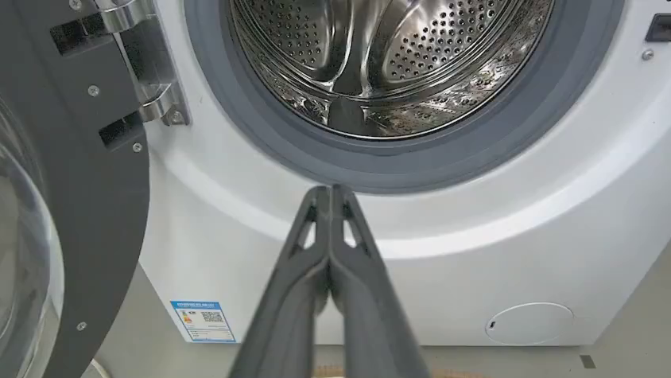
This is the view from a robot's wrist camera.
**From where the camera stands, is the spot at pixel column 25, row 112 or the spot at pixel column 494, row 281 closer?
A. the spot at pixel column 494, row 281
B. the spot at pixel column 25, row 112**
B. the spot at pixel column 25, row 112

**Between the spot at pixel column 451, row 331 and the spot at pixel column 89, row 157, which is further from where the shot was taken?
A. the spot at pixel column 89, row 157
B. the spot at pixel column 451, row 331**
B. the spot at pixel column 451, row 331

**Tell me the distance between the camera and the spot at pixel column 18, row 135.
A. 0.238 metres
B. 0.428 metres
C. 0.132 metres**
A. 0.238 metres

**Looking at this photo, what's the depth of the spot at pixel column 46, row 142?
A. 0.250 metres
B. 0.124 metres**
A. 0.250 metres

**depth from camera for the spot at pixel column 4, row 224
A. 0.256 metres
B. 0.170 metres**
A. 0.256 metres

